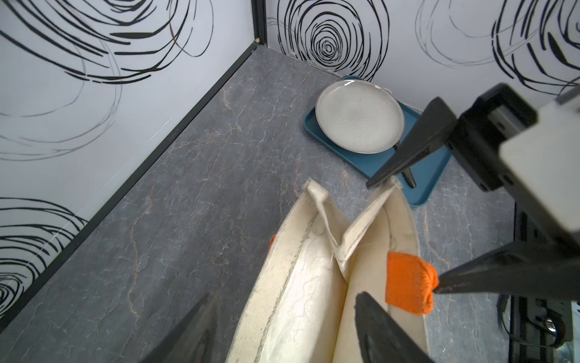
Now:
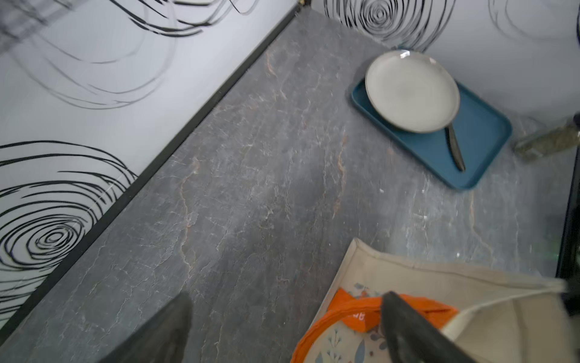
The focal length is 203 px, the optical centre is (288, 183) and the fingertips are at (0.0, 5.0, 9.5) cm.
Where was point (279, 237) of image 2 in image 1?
[235, 272]
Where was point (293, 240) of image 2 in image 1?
[249, 275]
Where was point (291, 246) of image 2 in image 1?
[246, 281]
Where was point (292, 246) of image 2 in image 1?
[248, 281]
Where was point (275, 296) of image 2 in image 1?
[230, 339]
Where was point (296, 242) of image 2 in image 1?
[252, 276]
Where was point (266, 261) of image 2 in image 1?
[220, 300]
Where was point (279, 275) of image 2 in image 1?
[234, 314]
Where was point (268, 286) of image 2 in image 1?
[222, 328]
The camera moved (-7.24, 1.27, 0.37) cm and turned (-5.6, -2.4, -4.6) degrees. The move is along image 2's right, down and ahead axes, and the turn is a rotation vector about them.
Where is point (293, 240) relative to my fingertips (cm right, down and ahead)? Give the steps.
In image 1: (249, 275)
Lens distortion: small
Corrected for the turn = (249, 275) rotated by (5.6, 2.4, 4.6) degrees = (253, 249)
Parallax in x = 253 - 293 = -40 px
Pixels from centre = 253 - 288 = -35 px
Depth = (focal length * move right - pixels from centre * move ahead) / parallax = (203 * (-7.24) - (-35) * 0.37) / (-40) = (-1469.72 - (-12.95)) / (-40) = -1456.77 / (-40) = 36.4 cm
Right of the camera ≈ 1.0 cm
Down from the camera ≈ 9.7 cm
From the fingertips = (right, down, depth) - fingertips = (1.0, 9.7, 36.4) - (0.0, 5.0, 9.5) = (1.0, 4.7, 26.9) cm
Between the fingers? no
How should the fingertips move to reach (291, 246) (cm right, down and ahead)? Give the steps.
In image 1: (246, 281)
Lens distortion: small
Corrected for the turn = (246, 281) rotated by (5.6, 2.4, 4.6) degrees = (250, 254)
Parallax in x = 250 - 291 = -41 px
Pixels from centre = 250 - 288 = -38 px
Depth = (focal length * move right - pixels from centre * move ahead) / parallax = (203 * (-7.24) - (-38) * 0.37) / (-41) = (-1469.72 - (-14.06)) / (-41) = -1455.66 / (-41) = 35.5 cm
Right of the camera ≈ 0.6 cm
Down from the camera ≈ 10.3 cm
From the fingertips = (right, down, depth) - fingertips = (0.6, 10.3, 35.5) - (0.0, 5.0, 9.5) = (0.6, 5.3, 26.0) cm
Between the fingers? no
